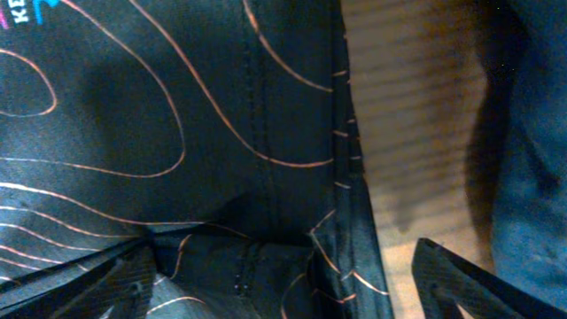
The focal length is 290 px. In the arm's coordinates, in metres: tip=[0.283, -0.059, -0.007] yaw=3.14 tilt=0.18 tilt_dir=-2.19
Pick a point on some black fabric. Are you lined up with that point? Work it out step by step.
Black fabric: at (180, 144)
Where the gripper would land: (280, 263)
Offset right in the image: about -0.030 m
Offset up in the image: about 0.040 m
Image right, in the arm's axes = (cos(yaw), sin(yaw)) = (cos(3.14), sin(3.14)) = (-1.000, 0.002)
Image up, in the arm's axes = (-sin(yaw), cos(yaw)) = (-0.002, -1.000)
Move = offset right * image right + offset up * image up = -0.030 * (-1.000, 0.002) + 0.040 * (-0.002, -1.000) = (0.030, -0.040) m
New position = tip + move = (0.283, -0.059) + (0.030, -0.040) = (0.313, -0.099) m
Length of the move = sqrt(0.030^2 + (-0.040)^2) = 0.050 m
Lined up (within 0.02 m)? 0.050 >= 0.02, so no
